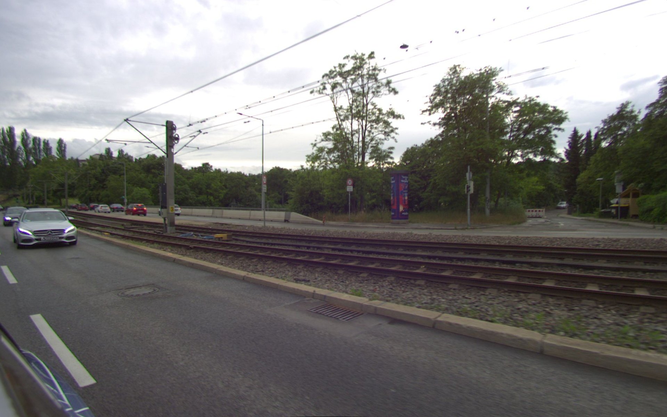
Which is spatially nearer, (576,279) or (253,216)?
(576,279)

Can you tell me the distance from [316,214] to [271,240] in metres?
18.7

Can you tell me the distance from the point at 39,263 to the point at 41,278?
96.9 inches

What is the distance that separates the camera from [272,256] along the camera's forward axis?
32.4 feet

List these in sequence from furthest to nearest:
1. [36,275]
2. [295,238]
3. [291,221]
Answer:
1. [291,221]
2. [295,238]
3. [36,275]

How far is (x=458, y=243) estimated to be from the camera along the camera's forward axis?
11856 mm

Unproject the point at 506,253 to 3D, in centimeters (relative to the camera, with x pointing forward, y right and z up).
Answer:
(947, 488, -123)

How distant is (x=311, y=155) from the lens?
3483 centimetres

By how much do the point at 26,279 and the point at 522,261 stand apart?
35.6 feet

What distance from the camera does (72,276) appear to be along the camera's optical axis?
25.2ft

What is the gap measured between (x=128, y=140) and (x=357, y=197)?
19340 millimetres

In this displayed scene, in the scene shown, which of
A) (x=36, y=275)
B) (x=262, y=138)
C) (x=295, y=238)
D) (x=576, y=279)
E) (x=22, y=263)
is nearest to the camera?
(x=576, y=279)

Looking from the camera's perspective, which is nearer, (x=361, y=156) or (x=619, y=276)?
(x=619, y=276)

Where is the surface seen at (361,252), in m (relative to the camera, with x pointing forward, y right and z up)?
(10.93, 1.06, -1.37)

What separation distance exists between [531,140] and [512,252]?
94.6 ft

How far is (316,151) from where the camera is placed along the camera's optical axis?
3333 centimetres

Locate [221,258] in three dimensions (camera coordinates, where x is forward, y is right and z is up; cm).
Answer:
(1045, -324, -148)

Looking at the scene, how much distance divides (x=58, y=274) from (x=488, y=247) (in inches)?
427

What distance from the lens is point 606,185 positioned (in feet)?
120

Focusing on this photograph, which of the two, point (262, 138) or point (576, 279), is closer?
point (576, 279)

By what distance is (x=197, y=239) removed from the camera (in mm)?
16486

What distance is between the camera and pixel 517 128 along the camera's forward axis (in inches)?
1341

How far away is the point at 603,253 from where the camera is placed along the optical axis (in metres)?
8.24
